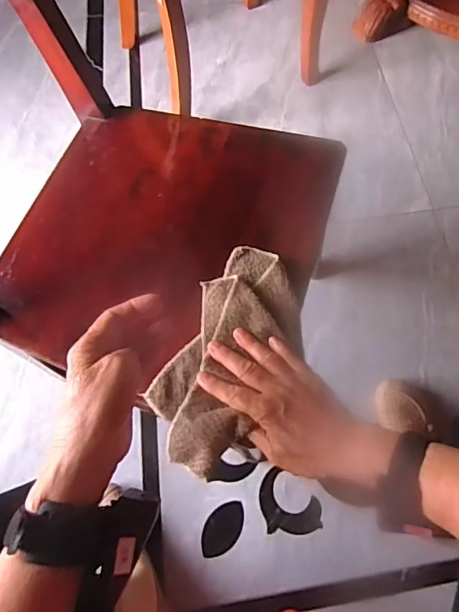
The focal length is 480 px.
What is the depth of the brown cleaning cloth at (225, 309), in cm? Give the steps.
Edges: (288, 278), (167, 455)
Physical size ≈ 23.1 cm
Size in pixels = √((288 - 167)² + (455 - 278)²) = 214 px
Depth = focal length · physical size / size in pixels = 480 · 23.1 / 214 = 51.8 cm
